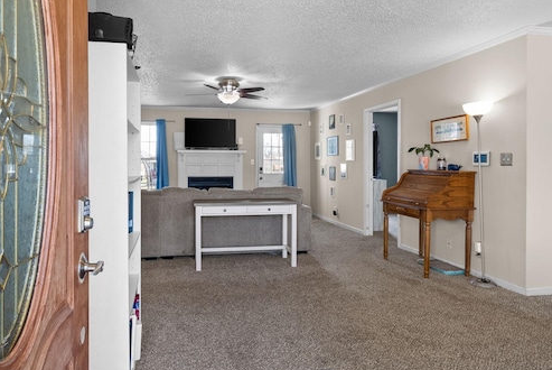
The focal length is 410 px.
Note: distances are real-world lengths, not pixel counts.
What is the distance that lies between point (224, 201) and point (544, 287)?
10.9 feet

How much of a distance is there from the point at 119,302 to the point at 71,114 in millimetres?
1269

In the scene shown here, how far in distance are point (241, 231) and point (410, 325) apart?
2.60 m

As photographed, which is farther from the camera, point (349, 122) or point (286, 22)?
point (349, 122)

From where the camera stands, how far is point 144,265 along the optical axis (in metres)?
4.75

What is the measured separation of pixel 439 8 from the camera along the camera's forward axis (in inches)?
124

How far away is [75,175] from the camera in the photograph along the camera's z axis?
3.07ft

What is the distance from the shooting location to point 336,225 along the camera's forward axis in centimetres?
765

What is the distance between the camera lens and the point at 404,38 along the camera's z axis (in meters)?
3.89

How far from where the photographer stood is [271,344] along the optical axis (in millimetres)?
2667

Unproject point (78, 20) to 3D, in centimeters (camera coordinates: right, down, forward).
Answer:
(-47, -39, 96)

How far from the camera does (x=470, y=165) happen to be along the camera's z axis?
435 cm

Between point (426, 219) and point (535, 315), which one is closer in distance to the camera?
point (535, 315)

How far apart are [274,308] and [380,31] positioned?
257cm

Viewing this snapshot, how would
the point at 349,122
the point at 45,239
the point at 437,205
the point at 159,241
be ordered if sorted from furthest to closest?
the point at 349,122, the point at 159,241, the point at 437,205, the point at 45,239

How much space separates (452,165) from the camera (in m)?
4.52

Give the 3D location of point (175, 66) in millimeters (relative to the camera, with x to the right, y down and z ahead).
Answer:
(-1226, -1437, 4950)

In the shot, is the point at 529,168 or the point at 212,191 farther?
the point at 212,191

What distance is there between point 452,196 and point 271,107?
492 cm

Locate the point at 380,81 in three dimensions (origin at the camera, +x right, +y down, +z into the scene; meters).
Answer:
(1.47, -1.47, 5.83)

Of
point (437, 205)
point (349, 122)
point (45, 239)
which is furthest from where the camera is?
point (349, 122)

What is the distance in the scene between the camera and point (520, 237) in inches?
149

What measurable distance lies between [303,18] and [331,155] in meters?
4.74
